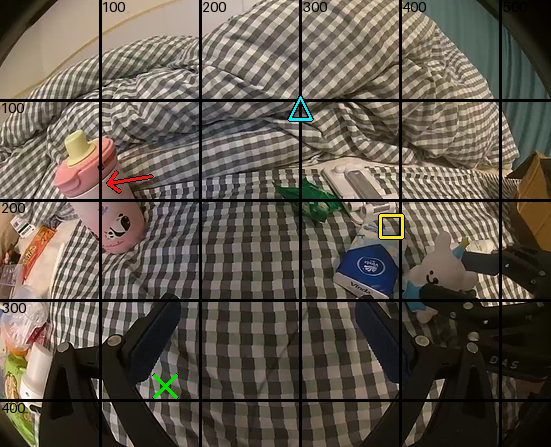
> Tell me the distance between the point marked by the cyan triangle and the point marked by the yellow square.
Close to 191 mm.
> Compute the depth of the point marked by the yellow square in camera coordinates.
About 213 mm from the camera.
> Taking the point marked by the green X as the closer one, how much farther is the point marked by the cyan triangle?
The gap is 124 mm.
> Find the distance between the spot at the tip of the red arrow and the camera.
Depth: 176 mm.
